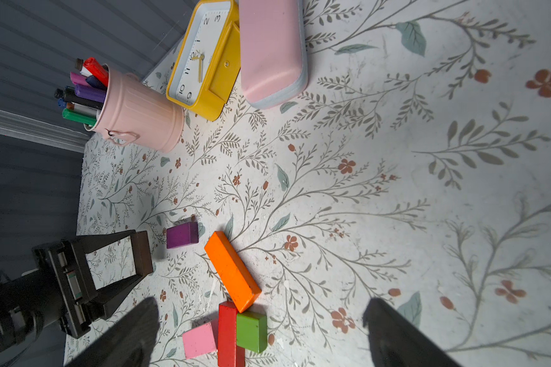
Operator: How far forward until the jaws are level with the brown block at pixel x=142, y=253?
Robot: Looks like 6.7 in.
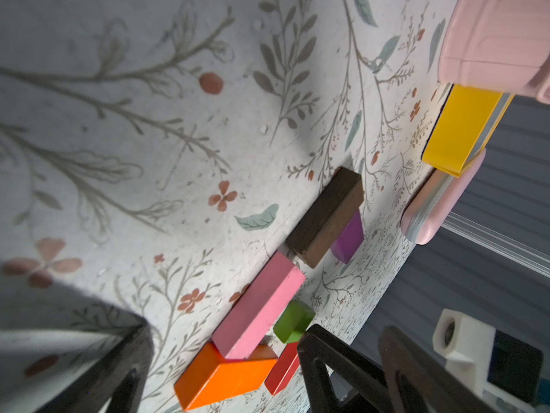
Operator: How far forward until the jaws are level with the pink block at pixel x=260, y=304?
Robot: Looks like 1.2 in.
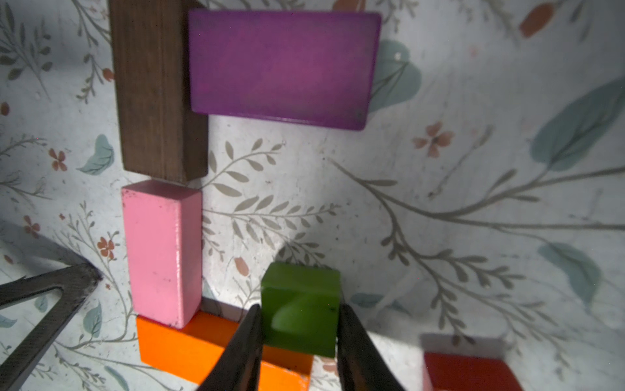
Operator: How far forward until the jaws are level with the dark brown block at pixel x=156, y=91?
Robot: Looks like 0.8 in.
